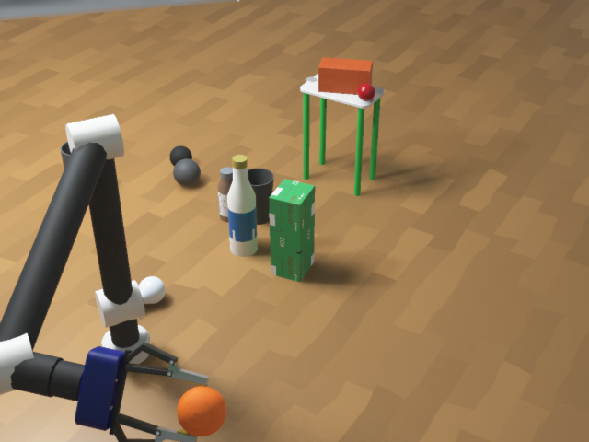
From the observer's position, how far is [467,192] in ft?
6.635

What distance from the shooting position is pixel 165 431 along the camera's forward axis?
104.9 cm

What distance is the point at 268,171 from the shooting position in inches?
74.57

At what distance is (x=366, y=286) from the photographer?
5.690 feet

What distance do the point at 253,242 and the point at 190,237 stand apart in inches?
6.29

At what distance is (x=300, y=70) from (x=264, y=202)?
2.728 feet

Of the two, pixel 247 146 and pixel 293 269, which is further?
pixel 247 146

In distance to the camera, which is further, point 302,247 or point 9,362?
point 302,247

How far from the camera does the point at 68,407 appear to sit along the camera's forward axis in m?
1.467

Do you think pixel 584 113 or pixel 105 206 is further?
pixel 584 113

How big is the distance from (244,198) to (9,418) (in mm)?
622

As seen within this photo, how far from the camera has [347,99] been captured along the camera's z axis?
1889 millimetres

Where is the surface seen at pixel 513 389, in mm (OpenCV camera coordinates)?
(392, 301, 1500)

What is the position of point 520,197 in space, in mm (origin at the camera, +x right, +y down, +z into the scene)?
(542, -56, 2005)

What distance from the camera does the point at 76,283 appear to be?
174.7 centimetres

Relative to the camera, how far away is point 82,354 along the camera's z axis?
1.573 metres

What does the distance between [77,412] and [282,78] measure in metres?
1.658
